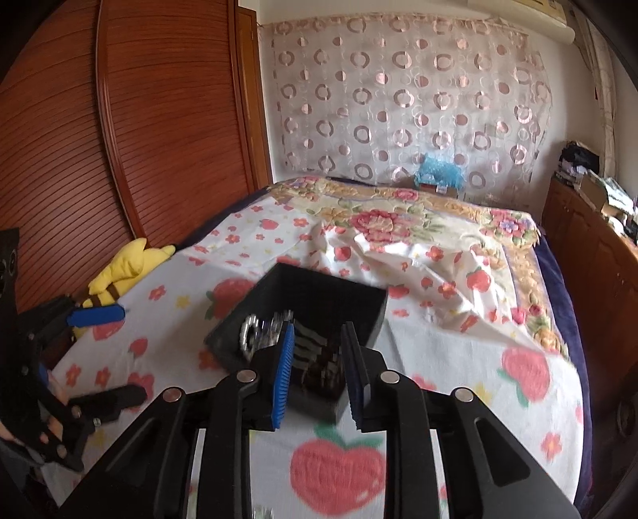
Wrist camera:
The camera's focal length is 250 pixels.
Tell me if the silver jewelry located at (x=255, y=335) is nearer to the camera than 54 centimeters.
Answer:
Yes.
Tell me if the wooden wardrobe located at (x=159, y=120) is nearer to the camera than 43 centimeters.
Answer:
No.
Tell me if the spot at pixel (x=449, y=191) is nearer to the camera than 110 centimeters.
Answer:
No.
